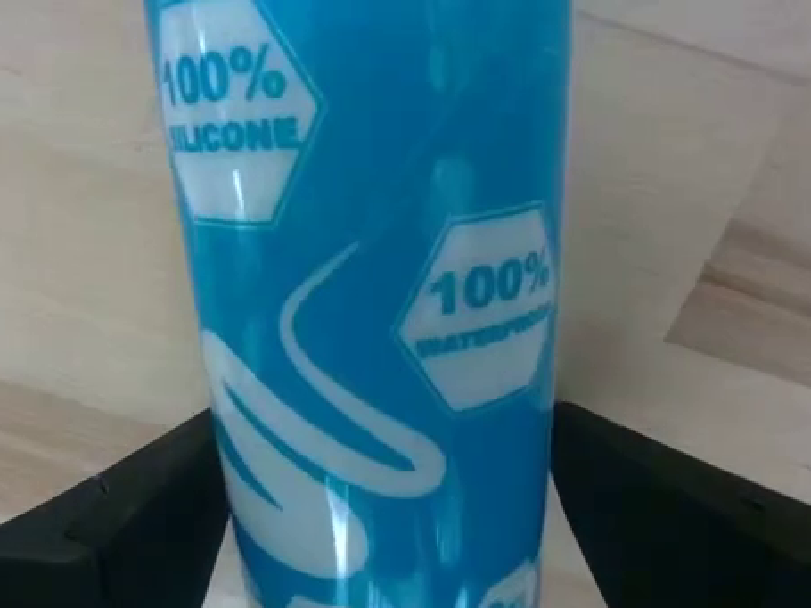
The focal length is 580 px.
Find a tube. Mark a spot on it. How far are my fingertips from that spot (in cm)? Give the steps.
Where the fingertips would meet: pixel (396, 422), depth ≈ 10.9 cm
Tube: pixel (373, 321), depth ≈ 6.7 cm
Forward = object depth − fingertip depth = 6.7 − 10.9 = -4.2 cm
Right of the fingertips ≈ -0.7 cm
Down from the fingertips ≈ -1.9 cm
Distance = √(forward² + right² + down²) = √((-4.2)² + (-0.7)² + (-1.9)²) = 4.7 cm
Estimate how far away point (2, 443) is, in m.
0.122
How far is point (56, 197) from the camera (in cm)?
10.0
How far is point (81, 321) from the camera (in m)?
0.109
